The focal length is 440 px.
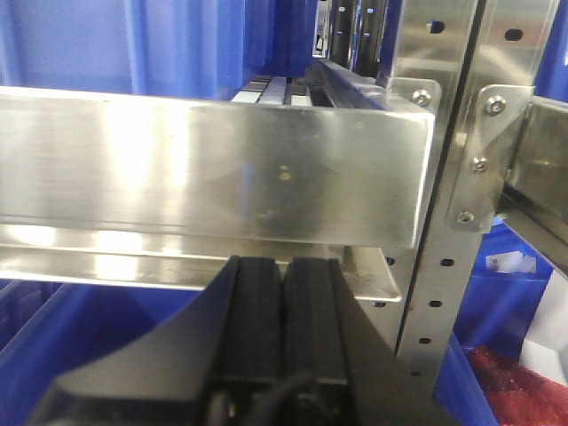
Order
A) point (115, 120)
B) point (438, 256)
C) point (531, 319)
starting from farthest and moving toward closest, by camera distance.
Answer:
point (531, 319), point (438, 256), point (115, 120)

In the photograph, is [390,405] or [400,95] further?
[400,95]

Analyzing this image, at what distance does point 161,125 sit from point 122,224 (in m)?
0.057

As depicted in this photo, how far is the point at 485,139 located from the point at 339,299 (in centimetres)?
29.3

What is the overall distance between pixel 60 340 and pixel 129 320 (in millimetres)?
138

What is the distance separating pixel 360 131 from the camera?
0.209 meters

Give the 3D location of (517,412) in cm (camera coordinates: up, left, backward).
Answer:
(-37.4, -41.7, -75.4)

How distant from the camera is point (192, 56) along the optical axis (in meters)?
0.231

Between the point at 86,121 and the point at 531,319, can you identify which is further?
the point at 531,319

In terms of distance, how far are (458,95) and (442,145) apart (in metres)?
0.038

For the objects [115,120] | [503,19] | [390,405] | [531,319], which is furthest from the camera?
[531,319]

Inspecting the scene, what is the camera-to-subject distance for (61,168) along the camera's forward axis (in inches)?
8.52

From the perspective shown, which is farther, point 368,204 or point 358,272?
point 358,272

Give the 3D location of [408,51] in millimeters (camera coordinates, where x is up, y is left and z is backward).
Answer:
(100, -94, -309)

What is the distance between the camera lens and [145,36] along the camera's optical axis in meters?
0.220

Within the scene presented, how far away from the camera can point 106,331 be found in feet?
2.860

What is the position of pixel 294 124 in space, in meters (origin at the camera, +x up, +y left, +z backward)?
(0.033, -0.010, -0.207)

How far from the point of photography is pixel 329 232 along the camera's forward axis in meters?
0.227

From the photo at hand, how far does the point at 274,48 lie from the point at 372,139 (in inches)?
18.16

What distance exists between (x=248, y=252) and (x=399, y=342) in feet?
0.877

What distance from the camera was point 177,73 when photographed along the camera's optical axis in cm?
22.8

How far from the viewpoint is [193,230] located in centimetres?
22.8

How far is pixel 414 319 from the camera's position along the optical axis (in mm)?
428
